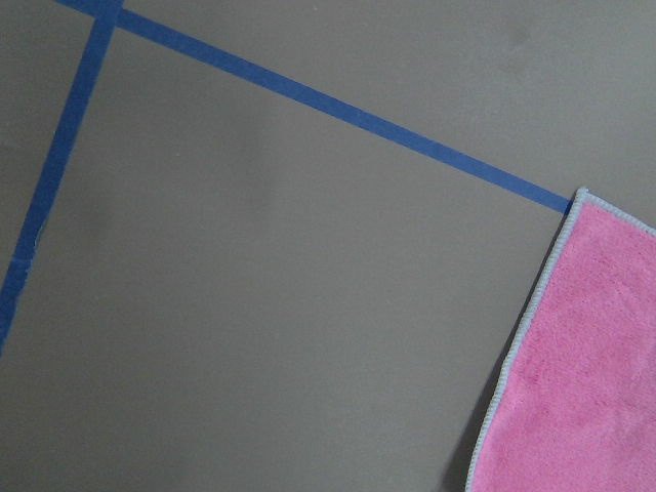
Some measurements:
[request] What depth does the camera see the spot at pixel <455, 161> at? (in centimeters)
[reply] Around 29.7 centimeters.
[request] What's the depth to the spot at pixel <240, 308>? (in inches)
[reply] Around 10.9 inches.
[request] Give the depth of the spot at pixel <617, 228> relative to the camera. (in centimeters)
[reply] Around 32.7 centimeters.
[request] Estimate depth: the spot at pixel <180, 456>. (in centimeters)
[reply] Around 27.7 centimeters.
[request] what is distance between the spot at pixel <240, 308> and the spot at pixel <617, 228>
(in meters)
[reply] Around 0.260 meters.
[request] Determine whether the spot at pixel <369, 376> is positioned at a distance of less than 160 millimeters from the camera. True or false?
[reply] False.
